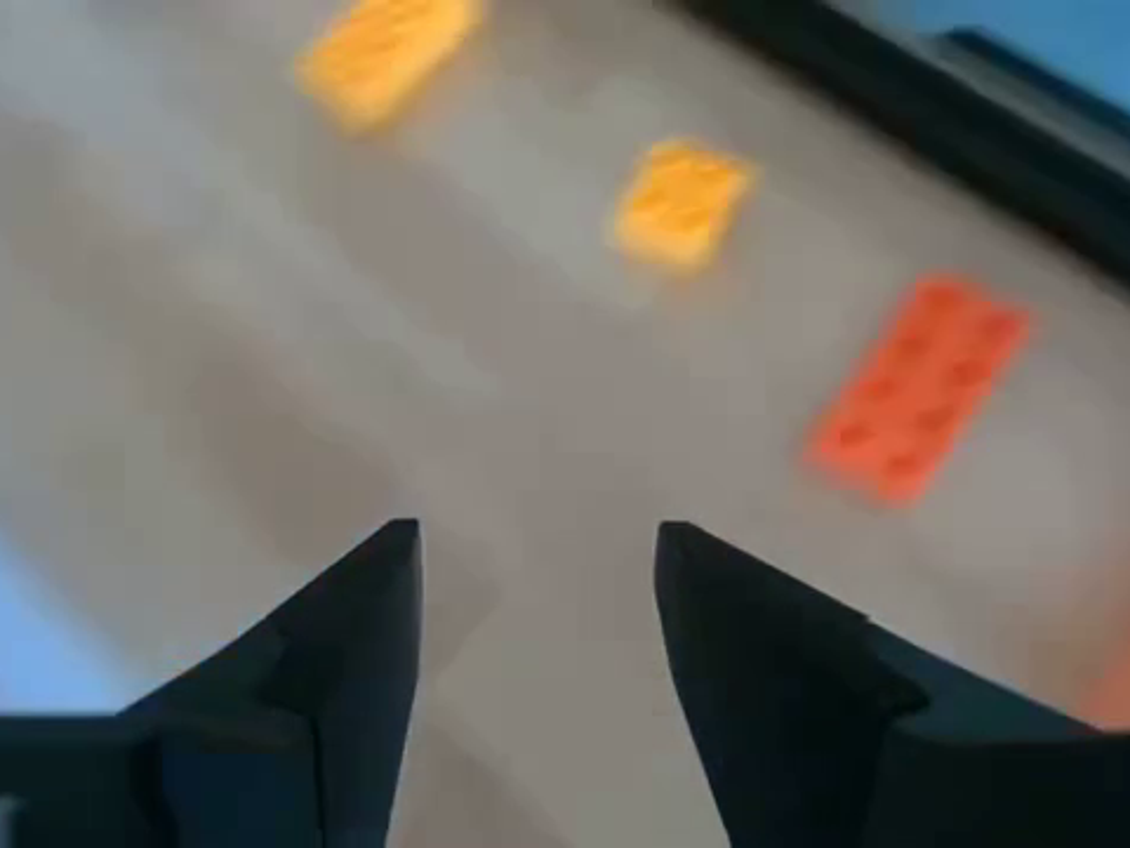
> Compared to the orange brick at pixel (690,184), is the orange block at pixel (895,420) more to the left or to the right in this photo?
right
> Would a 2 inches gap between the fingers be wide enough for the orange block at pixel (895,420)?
yes
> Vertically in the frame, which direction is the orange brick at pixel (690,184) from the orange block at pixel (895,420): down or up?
up
